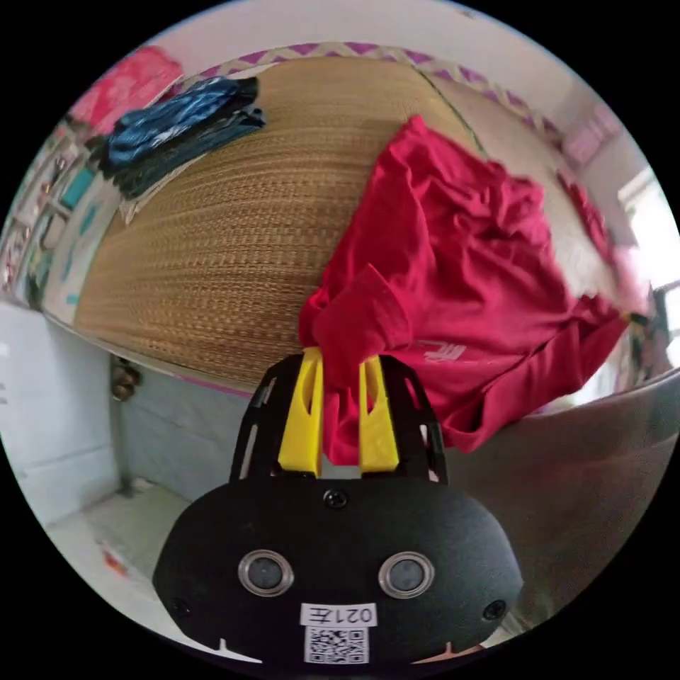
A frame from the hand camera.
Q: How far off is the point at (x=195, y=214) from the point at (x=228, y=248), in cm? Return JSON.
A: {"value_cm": 12.1}
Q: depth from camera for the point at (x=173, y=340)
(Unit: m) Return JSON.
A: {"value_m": 0.210}
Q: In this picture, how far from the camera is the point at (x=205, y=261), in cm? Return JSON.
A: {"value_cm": 22.1}
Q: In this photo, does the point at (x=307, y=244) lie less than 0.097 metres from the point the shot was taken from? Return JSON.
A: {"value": false}
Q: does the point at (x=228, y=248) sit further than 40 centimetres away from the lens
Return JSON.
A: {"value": false}
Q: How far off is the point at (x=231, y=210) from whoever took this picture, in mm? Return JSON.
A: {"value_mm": 230}
